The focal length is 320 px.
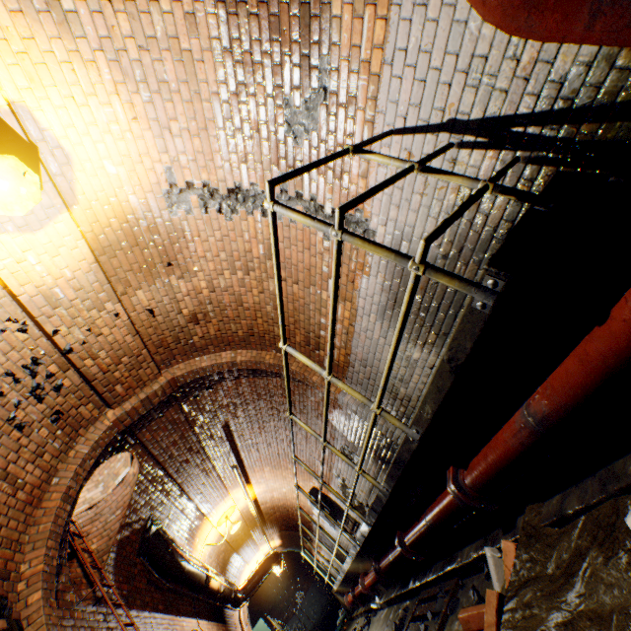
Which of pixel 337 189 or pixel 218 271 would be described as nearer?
pixel 337 189

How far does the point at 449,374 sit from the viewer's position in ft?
5.68

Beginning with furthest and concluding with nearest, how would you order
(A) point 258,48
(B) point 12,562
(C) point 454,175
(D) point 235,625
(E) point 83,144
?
(D) point 235,625 → (B) point 12,562 → (E) point 83,144 → (A) point 258,48 → (C) point 454,175

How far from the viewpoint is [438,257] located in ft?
9.63

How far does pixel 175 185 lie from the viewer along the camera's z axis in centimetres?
362

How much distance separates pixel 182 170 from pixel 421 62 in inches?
102

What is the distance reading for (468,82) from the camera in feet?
6.88

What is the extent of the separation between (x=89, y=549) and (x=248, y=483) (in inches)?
234

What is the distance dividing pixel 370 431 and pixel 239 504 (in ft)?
34.5

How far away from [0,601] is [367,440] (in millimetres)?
3911

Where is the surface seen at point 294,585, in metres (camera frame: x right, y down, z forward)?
(-1.45, 18.39, 21.52)

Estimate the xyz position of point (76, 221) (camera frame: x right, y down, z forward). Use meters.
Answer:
(-2.59, -1.02, 3.42)

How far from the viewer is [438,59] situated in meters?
2.13

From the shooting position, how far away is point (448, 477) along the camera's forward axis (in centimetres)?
233

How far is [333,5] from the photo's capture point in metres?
2.31

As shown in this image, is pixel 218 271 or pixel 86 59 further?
pixel 218 271

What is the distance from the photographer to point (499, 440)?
1820 mm

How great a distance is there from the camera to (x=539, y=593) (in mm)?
1489

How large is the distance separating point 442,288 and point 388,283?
23.1 inches

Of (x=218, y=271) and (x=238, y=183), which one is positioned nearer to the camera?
(x=238, y=183)

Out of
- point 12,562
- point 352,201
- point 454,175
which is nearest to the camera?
point 352,201

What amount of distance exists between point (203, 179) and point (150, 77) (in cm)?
98

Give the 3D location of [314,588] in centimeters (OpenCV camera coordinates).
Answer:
(-10, 1850, 2141)
